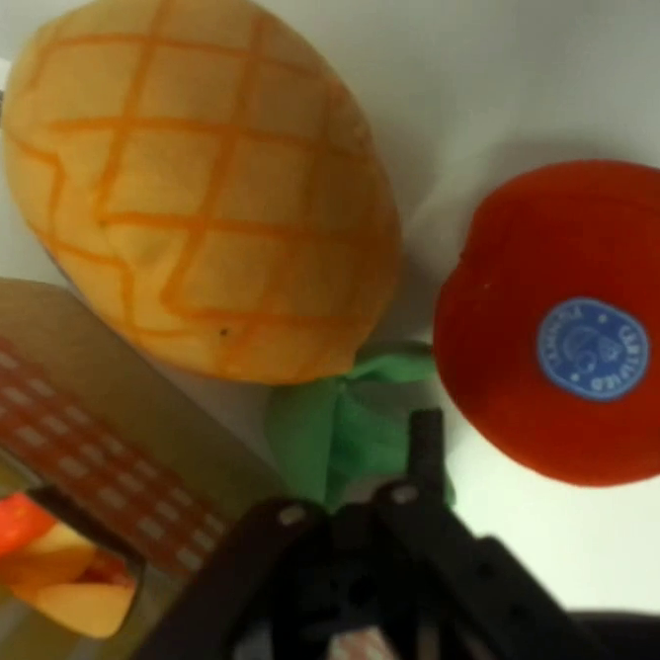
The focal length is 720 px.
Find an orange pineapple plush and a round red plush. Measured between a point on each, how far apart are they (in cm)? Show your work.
Orange pineapple plush: pixel (198, 188), depth ≈ 14.7 cm
Round red plush: pixel (603, 326), depth ≈ 15.7 cm
Offset across the image ≈ 8.9 cm
Depth offset = 15.7 - 14.7 = 1.0 cm
Total distance = sqrt(offset across the image^2 + depth offset^2) = sqrt(8.9^2 + 1.0^2) = 9.0 cm
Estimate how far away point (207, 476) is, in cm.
20.4
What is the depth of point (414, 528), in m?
0.113
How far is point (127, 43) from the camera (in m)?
0.146
